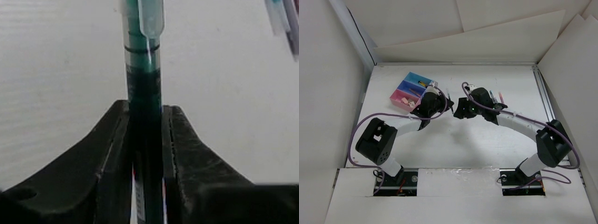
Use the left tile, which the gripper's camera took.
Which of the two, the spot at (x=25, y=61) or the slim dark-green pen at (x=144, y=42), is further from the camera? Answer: the spot at (x=25, y=61)
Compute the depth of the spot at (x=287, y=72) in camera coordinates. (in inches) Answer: 16.0in
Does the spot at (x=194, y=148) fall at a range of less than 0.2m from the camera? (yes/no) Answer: yes
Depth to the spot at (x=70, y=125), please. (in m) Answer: 0.254m
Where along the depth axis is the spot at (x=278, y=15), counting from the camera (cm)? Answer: 39.7cm
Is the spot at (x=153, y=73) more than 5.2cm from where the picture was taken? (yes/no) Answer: yes
